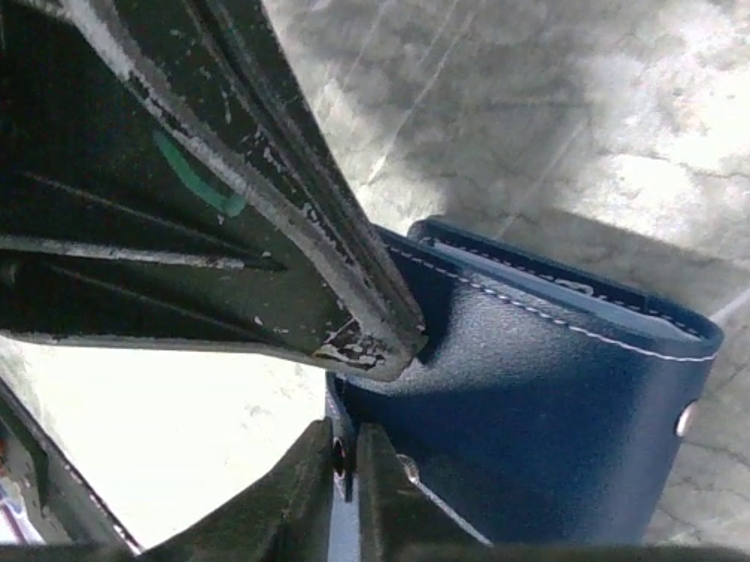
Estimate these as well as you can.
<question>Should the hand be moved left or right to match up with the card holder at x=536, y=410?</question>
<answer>Right.</answer>
